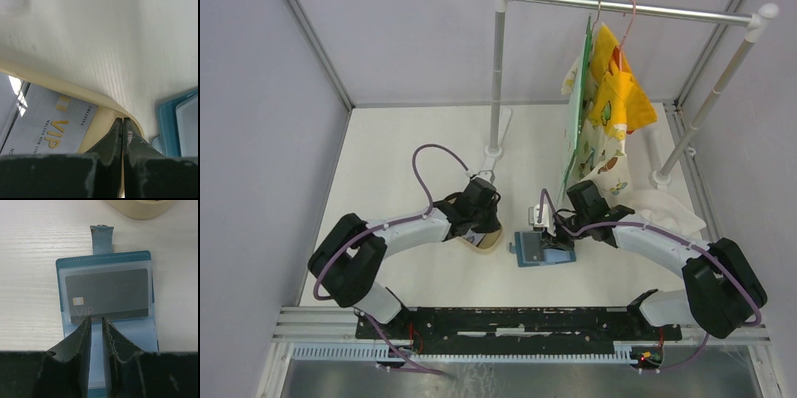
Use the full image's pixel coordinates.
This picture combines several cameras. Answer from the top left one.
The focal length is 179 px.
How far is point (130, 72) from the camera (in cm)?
17.3
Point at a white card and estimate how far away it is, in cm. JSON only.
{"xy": [51, 128], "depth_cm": 15.3}
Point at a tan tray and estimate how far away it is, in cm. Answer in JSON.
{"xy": [51, 80], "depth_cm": 14.2}
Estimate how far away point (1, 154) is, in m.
0.143
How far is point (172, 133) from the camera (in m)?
0.197
